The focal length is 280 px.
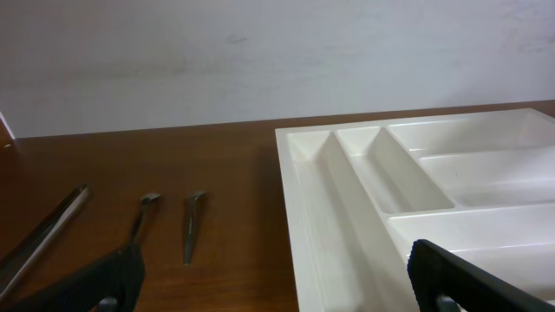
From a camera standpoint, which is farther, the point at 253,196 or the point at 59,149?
the point at 59,149

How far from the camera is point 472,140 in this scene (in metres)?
0.473

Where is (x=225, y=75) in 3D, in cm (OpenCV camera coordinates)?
(-10.9, -16.4, 56.8)

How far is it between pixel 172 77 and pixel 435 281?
581 mm

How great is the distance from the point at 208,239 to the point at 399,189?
0.259 m

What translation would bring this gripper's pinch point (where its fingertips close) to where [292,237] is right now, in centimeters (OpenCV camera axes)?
(1.3, 3.7, 15.3)

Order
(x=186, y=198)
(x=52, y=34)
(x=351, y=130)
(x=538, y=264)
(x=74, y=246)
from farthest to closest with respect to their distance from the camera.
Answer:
(x=52, y=34) → (x=351, y=130) → (x=186, y=198) → (x=74, y=246) → (x=538, y=264)

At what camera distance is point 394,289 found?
0.247 m

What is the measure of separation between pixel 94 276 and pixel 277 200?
31.4cm

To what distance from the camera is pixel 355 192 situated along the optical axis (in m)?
0.345

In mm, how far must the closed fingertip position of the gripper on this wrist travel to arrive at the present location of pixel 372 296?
208

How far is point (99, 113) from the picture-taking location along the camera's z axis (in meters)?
0.587

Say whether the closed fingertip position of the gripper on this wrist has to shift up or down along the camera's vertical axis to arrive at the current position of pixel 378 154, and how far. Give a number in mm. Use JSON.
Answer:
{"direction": "up", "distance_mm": 37}

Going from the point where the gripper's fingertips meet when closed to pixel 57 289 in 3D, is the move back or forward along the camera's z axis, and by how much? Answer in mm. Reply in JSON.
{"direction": "back", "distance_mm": 33}

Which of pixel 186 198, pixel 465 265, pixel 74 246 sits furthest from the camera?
pixel 186 198

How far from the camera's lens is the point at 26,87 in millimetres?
554

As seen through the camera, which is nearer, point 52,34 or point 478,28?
point 52,34

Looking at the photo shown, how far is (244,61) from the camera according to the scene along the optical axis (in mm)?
557

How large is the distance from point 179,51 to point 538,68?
29.50 inches

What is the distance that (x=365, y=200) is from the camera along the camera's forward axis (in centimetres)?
31.0

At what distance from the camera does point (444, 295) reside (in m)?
0.079

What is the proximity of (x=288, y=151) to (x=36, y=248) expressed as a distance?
1.052 ft

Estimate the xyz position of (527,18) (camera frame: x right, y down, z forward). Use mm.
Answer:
(491, -273, 551)

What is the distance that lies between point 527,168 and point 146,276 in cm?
49.6

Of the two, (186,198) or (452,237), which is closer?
(452,237)

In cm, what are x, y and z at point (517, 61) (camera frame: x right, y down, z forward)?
(50.4, -20.2, 58.9)

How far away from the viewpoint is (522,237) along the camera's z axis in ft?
0.940
